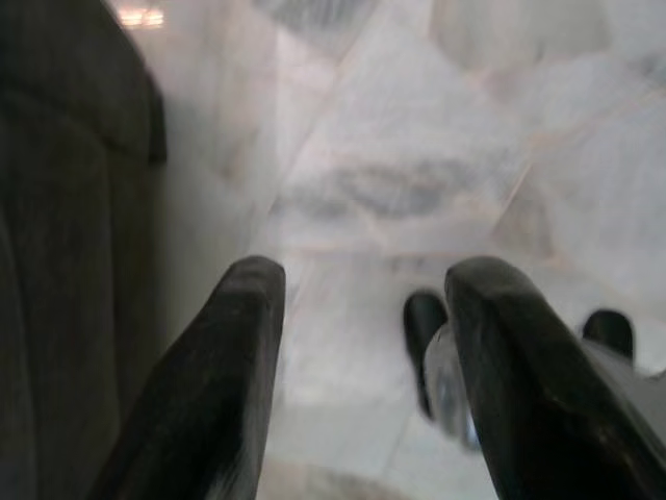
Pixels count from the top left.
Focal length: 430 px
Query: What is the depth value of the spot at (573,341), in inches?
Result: I'd say 2.6 inches.
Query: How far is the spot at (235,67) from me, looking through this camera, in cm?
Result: It's about 70.3 centimetres away.
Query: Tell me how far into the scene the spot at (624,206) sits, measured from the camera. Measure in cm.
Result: Approximately 63.2 centimetres.
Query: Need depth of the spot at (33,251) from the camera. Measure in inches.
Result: Close to 14.0 inches.
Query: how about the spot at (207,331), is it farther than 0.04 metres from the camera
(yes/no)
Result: yes
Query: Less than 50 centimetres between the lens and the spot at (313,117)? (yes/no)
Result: no
